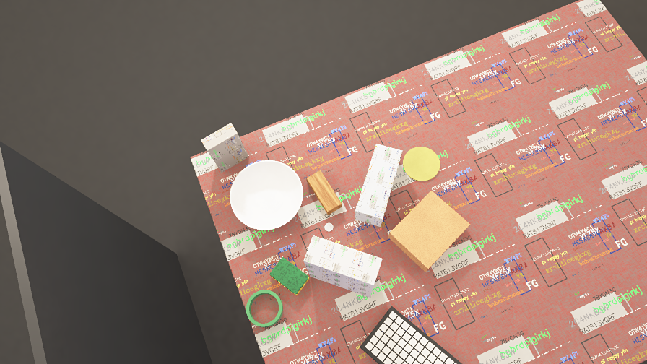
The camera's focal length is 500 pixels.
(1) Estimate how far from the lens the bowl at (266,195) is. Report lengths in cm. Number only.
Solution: 139
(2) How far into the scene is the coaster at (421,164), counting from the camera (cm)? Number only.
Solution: 140
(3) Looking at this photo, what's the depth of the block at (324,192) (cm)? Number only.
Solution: 135
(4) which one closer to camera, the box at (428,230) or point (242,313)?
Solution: box at (428,230)
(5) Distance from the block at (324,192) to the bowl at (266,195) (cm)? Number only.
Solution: 16
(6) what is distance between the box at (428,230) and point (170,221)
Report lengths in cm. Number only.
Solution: 133
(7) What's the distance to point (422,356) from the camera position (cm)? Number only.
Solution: 121
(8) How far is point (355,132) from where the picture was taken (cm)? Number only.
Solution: 145
